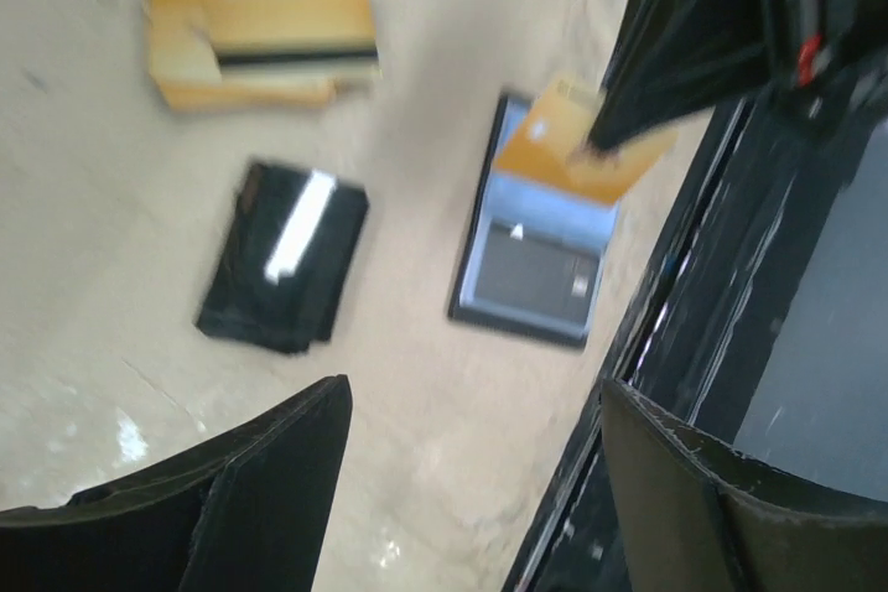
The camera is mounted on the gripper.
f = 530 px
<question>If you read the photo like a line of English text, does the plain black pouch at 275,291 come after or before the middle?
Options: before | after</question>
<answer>before</answer>
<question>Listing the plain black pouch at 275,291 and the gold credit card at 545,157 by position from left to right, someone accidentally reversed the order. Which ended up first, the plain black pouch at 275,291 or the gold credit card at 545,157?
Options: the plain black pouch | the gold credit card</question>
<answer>the gold credit card</answer>
